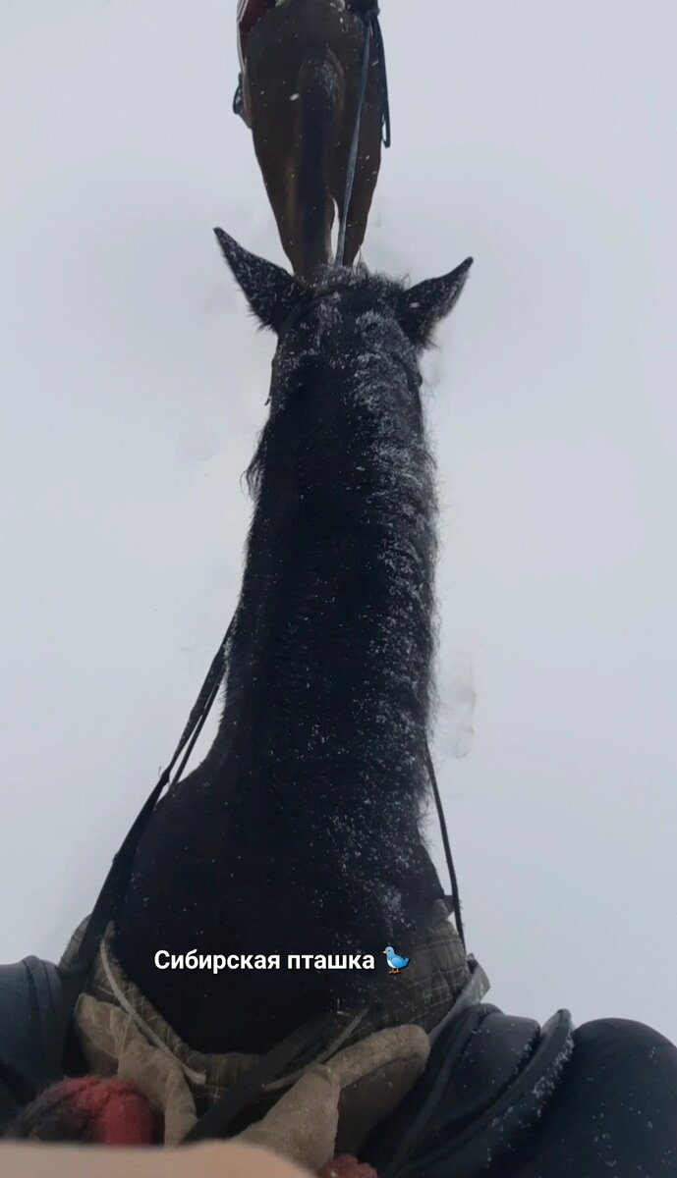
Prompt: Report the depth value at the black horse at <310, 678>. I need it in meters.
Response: 1.25

